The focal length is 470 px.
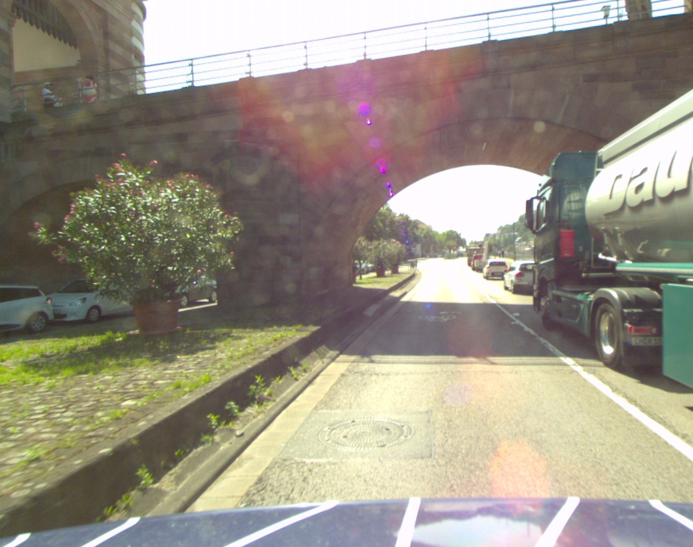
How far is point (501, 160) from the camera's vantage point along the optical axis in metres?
17.8

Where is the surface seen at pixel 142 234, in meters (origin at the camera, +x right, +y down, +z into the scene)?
(-3.31, -0.65, 8.42)

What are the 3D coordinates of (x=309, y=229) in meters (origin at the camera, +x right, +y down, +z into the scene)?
(-0.97, -1.33, 14.30)

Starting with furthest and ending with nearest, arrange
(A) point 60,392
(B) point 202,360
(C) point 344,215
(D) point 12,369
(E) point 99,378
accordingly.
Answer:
(C) point 344,215, (D) point 12,369, (B) point 202,360, (E) point 99,378, (A) point 60,392

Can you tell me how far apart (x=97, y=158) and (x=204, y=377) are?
12.6 m

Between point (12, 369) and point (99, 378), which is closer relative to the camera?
point (99, 378)

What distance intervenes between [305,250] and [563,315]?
323 inches

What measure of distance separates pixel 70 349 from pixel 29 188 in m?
9.96

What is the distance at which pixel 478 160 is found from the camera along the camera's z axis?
712 inches

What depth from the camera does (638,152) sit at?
20.2 ft

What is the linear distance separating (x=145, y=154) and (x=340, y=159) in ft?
20.0

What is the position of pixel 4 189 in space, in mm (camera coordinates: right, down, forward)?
(-10527, -2663, 16508)

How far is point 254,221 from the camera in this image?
1352cm

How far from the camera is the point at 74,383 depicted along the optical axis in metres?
5.86

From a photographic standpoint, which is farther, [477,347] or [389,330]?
[389,330]

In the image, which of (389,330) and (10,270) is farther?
(10,270)

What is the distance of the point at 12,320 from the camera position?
550 inches

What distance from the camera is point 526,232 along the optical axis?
10.1m

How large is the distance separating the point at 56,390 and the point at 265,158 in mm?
9251

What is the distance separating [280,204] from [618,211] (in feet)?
31.9

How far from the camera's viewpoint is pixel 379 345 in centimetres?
932

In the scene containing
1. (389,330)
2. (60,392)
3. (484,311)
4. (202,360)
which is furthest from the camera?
(484,311)

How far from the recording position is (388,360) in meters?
7.98
